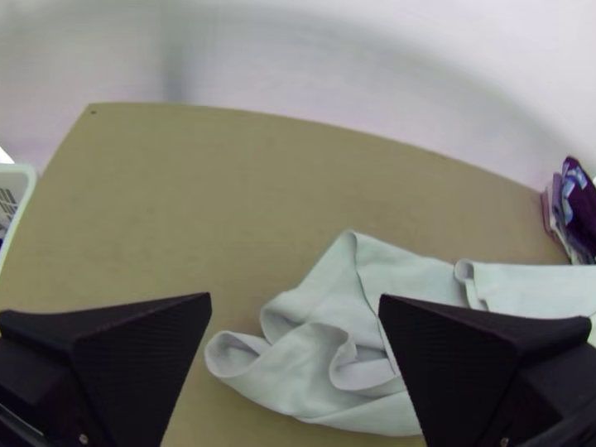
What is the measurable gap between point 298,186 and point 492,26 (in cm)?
43.2

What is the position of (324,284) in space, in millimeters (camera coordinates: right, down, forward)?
(26, 58, 270)

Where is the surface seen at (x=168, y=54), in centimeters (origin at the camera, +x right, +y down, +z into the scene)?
(-20.2, -26.8, 35.8)

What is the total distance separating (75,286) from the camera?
21.1 cm

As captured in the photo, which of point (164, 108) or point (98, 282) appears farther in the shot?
point (164, 108)

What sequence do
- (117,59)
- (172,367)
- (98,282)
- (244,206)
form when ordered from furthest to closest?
(117,59), (244,206), (98,282), (172,367)

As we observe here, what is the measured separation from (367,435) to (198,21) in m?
0.543

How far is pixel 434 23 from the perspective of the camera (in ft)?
1.066

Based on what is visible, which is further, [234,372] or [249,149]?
[249,149]

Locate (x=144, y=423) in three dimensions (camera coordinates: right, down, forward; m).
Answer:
(-0.041, 0.053, 0.054)

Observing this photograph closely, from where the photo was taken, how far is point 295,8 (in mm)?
320

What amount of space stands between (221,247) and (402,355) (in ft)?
0.724

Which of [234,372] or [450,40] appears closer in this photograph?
[234,372]

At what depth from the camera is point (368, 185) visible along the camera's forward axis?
368mm

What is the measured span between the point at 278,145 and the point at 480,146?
18.73 inches

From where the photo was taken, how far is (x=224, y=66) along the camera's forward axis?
15.52 inches

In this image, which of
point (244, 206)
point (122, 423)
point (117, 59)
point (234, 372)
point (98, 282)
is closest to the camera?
point (122, 423)

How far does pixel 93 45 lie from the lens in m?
0.303

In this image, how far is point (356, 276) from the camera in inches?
11.10

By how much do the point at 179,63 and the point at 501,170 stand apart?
75.8cm

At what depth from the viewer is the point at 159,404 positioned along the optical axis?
0.063m

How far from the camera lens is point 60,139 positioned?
0.443 m

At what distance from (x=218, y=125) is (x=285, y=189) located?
13.9 centimetres
